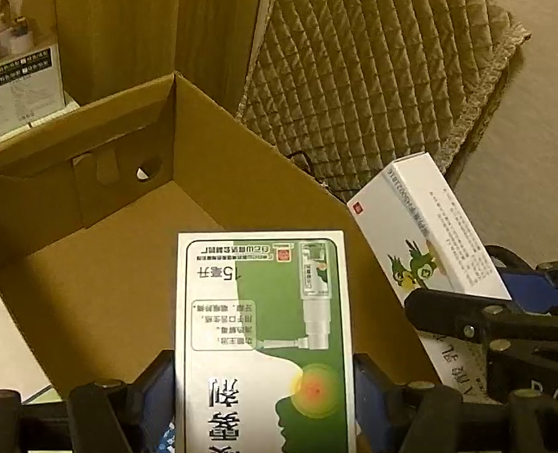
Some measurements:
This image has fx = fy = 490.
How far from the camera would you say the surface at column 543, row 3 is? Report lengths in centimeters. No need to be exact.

around 55 centimeters

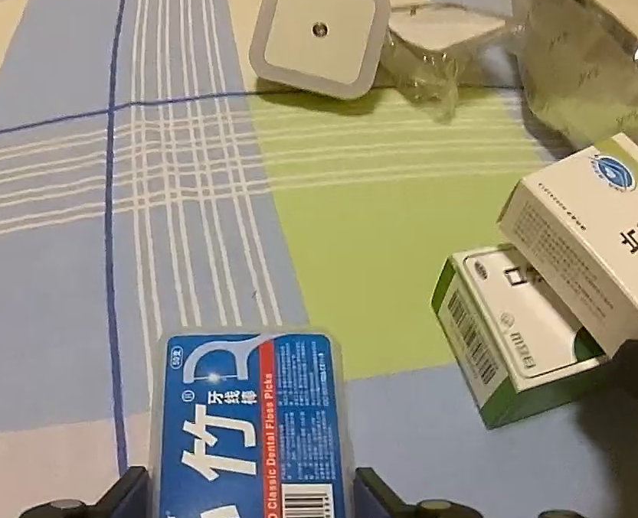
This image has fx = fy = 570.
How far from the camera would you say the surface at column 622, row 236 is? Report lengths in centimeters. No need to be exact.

around 17 centimeters

